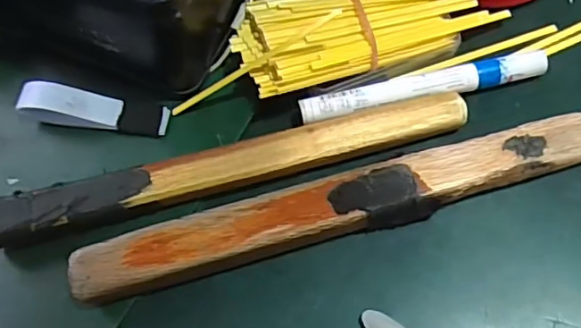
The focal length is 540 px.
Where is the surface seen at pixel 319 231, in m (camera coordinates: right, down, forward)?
(0.015, 0.034, 0.268)

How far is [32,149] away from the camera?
1.070ft

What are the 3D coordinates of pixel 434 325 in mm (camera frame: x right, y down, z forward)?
(73, 82, 262)

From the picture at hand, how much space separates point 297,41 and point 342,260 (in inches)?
4.79

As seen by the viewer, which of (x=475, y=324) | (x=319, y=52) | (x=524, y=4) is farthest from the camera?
(x=524, y=4)

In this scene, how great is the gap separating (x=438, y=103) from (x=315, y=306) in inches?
5.09

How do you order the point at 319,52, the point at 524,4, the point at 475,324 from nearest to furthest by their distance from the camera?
1. the point at 475,324
2. the point at 319,52
3. the point at 524,4

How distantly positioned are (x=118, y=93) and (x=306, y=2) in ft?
0.396

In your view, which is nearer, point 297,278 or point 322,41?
point 297,278

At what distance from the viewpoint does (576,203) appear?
27.8cm

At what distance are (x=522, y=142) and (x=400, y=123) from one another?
0.209 ft

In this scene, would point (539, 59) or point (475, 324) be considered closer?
point (475, 324)

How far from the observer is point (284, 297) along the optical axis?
27.1cm

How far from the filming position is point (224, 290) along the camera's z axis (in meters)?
0.275

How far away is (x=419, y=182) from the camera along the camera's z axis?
0.891 feet

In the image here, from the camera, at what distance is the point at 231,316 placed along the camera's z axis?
0.270 m

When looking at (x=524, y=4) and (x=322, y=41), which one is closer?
(x=322, y=41)

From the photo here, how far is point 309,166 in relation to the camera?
294 millimetres

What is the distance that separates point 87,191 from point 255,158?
3.44 inches

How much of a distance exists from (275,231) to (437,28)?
15.5cm

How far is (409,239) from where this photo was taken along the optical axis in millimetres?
284

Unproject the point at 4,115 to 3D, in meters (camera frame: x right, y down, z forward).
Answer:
(-0.169, -0.026, 0.341)

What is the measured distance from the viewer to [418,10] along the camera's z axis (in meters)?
0.328
